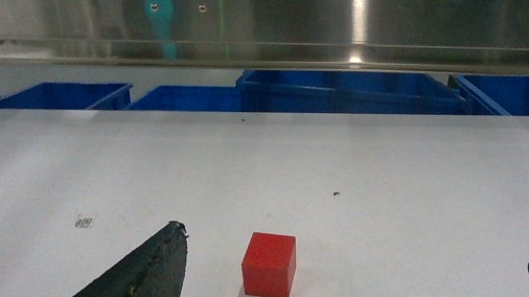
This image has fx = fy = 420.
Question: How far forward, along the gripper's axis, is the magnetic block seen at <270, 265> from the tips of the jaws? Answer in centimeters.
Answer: ~14.7cm.

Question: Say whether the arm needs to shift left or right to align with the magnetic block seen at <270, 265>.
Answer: Left.

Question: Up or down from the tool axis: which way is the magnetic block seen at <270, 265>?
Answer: Down.

